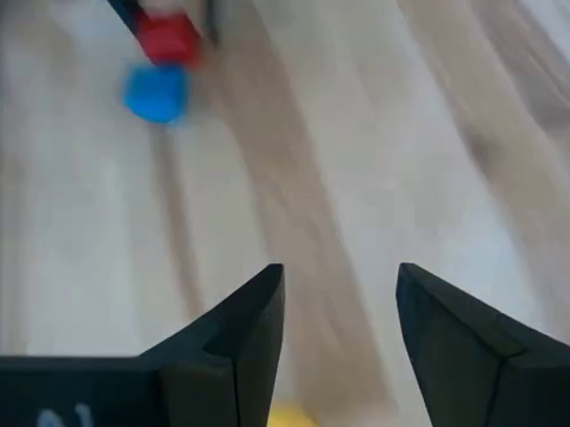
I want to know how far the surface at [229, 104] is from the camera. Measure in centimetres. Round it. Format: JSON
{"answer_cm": 27}
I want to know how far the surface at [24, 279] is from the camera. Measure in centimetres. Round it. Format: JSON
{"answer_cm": 27}
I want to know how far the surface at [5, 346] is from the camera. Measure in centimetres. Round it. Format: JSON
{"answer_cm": 26}
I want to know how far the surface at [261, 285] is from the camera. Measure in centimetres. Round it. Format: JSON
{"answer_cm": 9}
